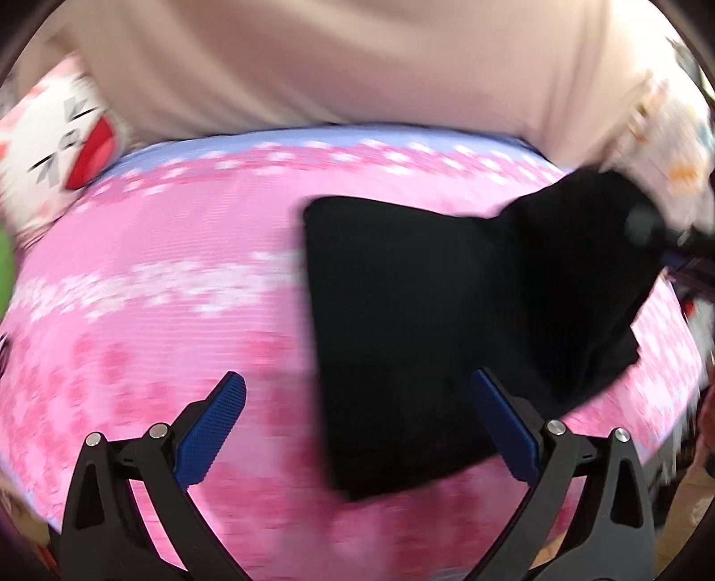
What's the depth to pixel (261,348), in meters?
It's roughly 0.193 m from the lens.

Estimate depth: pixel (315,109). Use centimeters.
Its depth is about 45.4 cm.

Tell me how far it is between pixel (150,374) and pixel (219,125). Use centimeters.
The distance is about 52.2 cm.

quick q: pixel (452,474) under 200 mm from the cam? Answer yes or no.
yes

